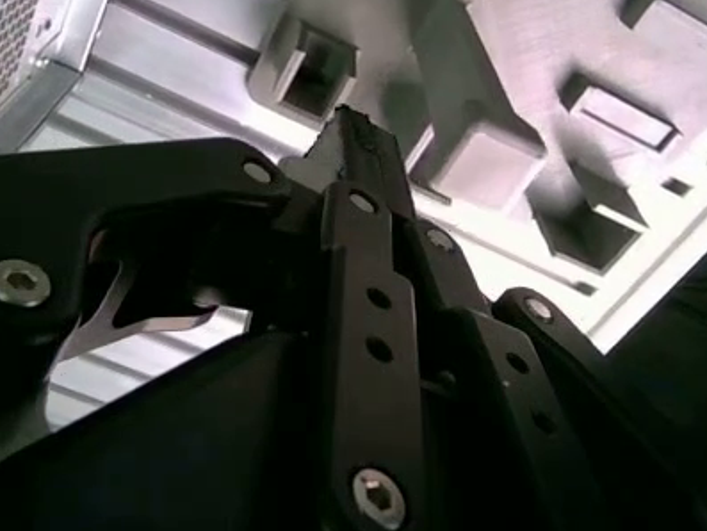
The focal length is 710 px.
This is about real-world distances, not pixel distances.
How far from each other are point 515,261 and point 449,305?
31.7 cm

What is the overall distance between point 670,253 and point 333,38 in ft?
0.765

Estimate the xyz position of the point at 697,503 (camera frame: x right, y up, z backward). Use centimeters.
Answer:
(4.4, -3.0, -9.6)

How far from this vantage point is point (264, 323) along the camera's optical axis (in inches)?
4.49

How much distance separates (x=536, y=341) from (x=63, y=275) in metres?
0.076

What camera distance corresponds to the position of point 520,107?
352 mm

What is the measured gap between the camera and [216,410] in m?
0.077

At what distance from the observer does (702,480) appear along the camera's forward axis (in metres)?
0.101

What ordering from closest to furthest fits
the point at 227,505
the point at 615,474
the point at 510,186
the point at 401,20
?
the point at 227,505, the point at 615,474, the point at 510,186, the point at 401,20

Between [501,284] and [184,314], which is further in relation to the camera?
[501,284]

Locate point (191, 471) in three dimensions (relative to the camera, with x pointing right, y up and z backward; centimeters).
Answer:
(-1.6, -2.0, -7.0)

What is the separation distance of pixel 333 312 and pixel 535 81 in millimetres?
285

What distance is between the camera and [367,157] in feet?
0.484

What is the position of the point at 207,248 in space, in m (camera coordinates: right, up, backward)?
(-0.023, 0.003, -0.112)

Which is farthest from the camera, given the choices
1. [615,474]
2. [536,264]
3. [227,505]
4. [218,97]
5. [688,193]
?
[536,264]

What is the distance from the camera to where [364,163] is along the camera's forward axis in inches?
5.68

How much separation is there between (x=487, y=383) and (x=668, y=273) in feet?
1.212

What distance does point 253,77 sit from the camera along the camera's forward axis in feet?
1.122

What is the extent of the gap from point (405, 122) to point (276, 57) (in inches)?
2.76

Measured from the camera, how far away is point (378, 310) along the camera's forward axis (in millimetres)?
95

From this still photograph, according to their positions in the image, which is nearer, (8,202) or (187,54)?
(8,202)

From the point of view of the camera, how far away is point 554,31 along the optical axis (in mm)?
329

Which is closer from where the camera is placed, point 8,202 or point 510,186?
point 8,202
